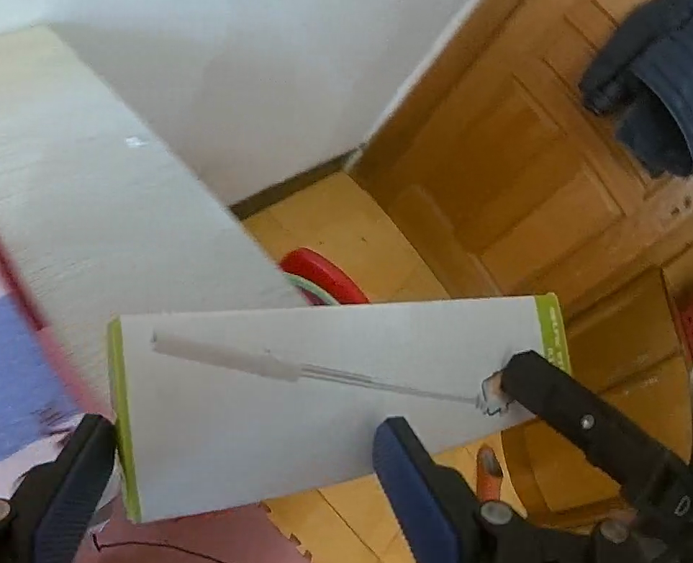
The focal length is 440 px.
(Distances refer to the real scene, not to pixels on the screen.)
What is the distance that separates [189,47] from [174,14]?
80 millimetres

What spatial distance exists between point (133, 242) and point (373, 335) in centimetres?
18.4

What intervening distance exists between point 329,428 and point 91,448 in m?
0.075

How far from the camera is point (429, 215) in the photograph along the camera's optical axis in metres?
1.660

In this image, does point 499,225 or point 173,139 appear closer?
point 173,139

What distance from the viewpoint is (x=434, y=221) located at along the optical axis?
1.657 meters

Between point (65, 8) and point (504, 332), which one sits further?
point (65, 8)

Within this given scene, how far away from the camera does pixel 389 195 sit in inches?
67.98

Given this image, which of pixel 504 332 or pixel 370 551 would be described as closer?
pixel 504 332

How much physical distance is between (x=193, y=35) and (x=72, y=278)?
47.1cm

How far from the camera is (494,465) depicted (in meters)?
1.383

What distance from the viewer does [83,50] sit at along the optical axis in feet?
1.300

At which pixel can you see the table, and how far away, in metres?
(88,217), 0.250 metres

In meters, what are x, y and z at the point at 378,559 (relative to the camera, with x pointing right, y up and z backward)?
(0.125, -0.748, -1.040)

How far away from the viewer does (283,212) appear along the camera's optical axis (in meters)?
1.451

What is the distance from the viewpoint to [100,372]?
0.207 metres

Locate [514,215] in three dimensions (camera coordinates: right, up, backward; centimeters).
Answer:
(59.2, 22.7, -145.5)

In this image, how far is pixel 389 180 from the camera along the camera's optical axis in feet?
5.590
